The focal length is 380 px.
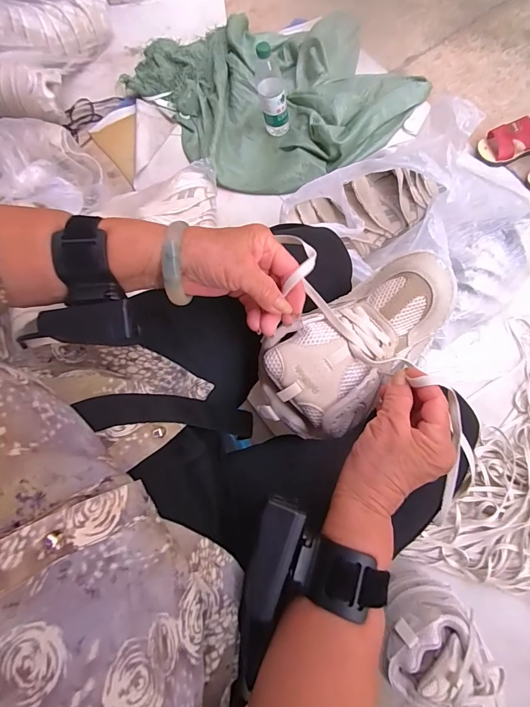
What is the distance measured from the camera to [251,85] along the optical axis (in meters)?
0.94

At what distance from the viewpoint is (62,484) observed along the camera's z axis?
8.03 inches

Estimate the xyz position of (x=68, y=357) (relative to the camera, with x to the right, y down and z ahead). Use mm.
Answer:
(-173, -1, 363)

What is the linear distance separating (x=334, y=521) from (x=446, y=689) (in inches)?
16.09

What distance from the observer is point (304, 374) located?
33.6cm

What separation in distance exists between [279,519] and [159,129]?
1.09 metres

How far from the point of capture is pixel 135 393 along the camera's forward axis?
1.083ft

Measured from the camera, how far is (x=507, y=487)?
0.66m

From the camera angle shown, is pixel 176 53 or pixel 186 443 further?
pixel 176 53

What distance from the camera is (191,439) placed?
338mm

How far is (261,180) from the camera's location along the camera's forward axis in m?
0.90

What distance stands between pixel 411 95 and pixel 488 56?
30.9 centimetres

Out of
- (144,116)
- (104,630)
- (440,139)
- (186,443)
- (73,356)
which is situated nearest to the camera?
(104,630)

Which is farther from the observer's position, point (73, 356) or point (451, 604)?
point (451, 604)

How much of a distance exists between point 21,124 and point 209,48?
0.54 m

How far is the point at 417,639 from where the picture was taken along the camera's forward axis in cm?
51.3

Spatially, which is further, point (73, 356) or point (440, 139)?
point (440, 139)

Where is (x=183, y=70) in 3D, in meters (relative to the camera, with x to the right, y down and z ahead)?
(-0.221, -0.785, 0.974)

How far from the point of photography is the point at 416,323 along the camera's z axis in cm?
33.5

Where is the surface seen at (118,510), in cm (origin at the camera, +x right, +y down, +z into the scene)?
(-7.3, 7.8, 21.6)

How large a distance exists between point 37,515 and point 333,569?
6.68 inches

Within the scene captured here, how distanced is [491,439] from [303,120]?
84.7 cm

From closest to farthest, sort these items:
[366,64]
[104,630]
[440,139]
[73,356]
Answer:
1. [104,630]
2. [73,356]
3. [440,139]
4. [366,64]
